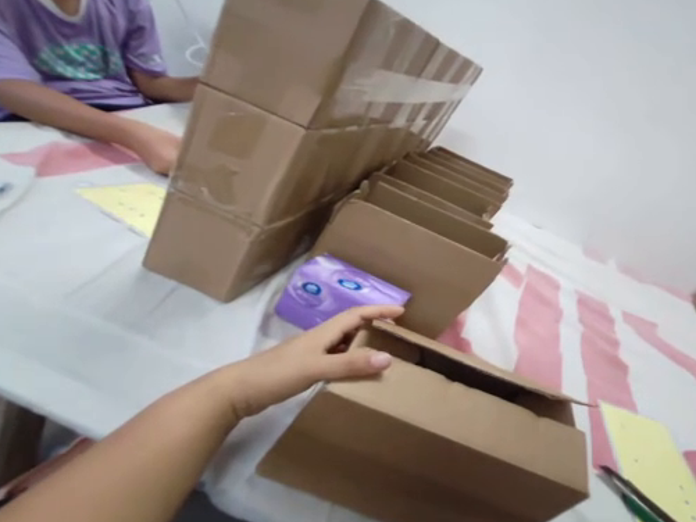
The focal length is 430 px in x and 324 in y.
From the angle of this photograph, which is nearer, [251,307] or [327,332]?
[327,332]

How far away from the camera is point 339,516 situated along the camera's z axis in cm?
36.3

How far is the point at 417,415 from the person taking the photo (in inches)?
11.94

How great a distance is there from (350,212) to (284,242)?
10.1cm

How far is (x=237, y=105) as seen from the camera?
397 mm

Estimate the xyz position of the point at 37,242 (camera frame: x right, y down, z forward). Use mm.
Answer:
(-330, -30, 562)

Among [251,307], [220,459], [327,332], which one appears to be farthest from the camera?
[251,307]

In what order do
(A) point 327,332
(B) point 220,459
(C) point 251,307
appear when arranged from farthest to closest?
(C) point 251,307 → (B) point 220,459 → (A) point 327,332

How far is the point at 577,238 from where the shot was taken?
124.5cm

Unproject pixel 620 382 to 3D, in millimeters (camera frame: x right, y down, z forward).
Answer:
(438, 260, 643)

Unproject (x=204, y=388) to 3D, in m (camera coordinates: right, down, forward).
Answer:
(-0.085, 0.104, 0.308)

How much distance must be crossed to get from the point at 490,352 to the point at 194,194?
1.498ft

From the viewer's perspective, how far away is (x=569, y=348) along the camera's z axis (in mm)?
691

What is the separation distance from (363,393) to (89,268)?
15.24 inches

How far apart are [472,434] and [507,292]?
53.4cm

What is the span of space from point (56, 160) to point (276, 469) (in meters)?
0.64

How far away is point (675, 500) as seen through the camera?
0.46 meters

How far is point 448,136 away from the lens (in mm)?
1235

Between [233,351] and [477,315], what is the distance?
1.237 ft

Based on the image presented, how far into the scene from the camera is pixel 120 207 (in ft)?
2.15

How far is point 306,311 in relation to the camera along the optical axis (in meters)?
0.52
